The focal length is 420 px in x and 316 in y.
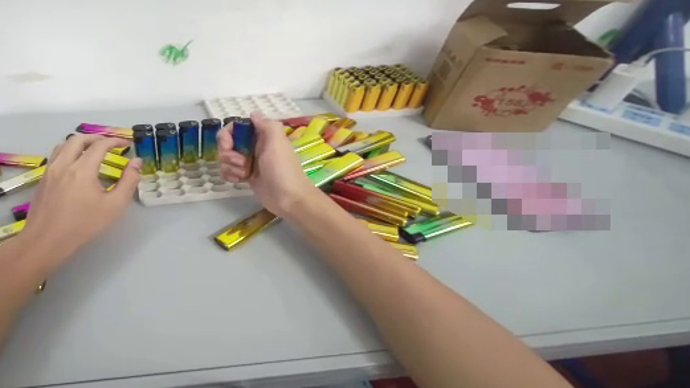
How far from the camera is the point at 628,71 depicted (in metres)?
0.635

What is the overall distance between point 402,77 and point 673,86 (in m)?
0.361

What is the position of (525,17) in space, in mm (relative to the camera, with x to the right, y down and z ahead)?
(202, -267, 534)

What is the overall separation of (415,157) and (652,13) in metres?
0.431

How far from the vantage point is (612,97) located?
2.195ft

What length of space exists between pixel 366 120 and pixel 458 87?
0.374 feet

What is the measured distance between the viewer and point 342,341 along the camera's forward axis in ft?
1.184

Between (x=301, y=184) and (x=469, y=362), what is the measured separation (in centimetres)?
15.6

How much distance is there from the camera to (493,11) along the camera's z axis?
0.518m

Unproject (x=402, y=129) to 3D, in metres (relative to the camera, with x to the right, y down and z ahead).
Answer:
(0.069, -0.107, 0.576)

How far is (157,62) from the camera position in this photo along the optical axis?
0.471 meters

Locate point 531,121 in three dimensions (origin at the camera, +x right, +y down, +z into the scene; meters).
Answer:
(0.213, -0.124, 0.612)

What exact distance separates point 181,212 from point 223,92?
263mm

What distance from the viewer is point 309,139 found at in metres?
0.502

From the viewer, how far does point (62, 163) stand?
0.305 meters

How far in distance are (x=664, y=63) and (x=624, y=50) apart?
0.070m

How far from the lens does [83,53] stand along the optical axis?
0.428m

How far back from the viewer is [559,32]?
22.18 inches
